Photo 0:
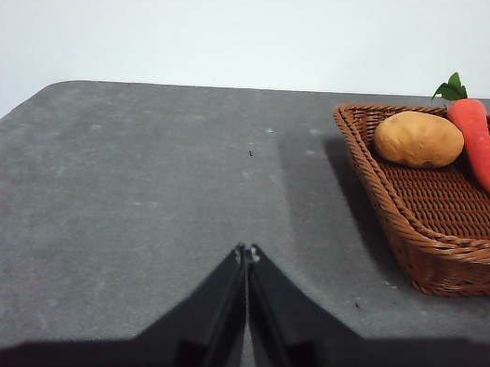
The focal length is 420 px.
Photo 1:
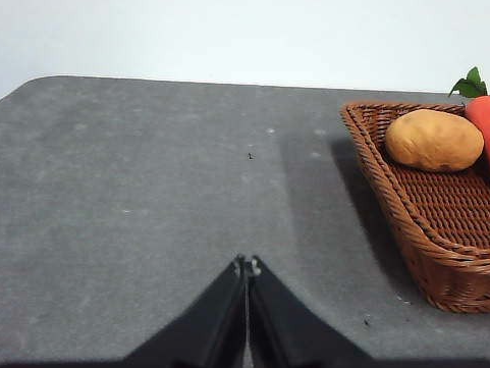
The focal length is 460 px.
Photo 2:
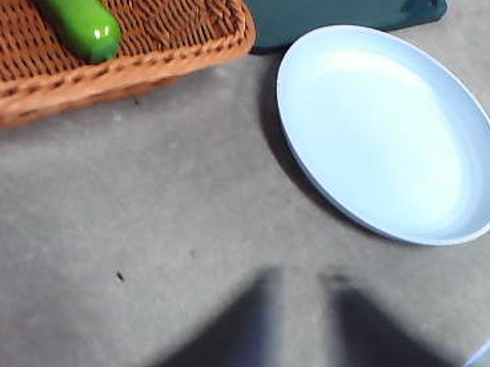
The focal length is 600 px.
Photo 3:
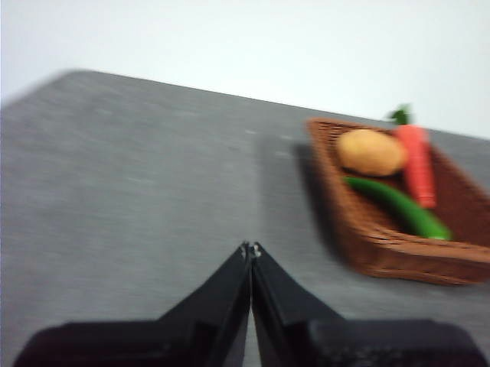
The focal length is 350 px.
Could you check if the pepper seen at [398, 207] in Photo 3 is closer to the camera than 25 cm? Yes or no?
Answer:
no
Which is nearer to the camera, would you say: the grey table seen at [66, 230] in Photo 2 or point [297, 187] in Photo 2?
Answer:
the grey table seen at [66, 230] in Photo 2
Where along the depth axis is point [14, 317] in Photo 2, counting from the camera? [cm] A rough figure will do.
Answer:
around 30 cm
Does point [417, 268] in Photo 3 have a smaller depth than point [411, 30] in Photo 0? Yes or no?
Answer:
yes
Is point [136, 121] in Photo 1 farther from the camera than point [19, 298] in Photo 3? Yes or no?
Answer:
yes
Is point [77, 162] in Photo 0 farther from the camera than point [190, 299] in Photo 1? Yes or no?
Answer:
yes
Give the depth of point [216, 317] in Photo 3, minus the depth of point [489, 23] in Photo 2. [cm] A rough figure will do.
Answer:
-54 cm
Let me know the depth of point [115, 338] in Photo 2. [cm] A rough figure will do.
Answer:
around 31 cm
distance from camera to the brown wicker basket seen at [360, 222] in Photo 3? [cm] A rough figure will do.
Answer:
around 29 cm
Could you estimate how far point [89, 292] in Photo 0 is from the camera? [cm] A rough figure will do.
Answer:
around 30 cm
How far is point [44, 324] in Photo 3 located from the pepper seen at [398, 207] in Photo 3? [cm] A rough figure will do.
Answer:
around 34 cm
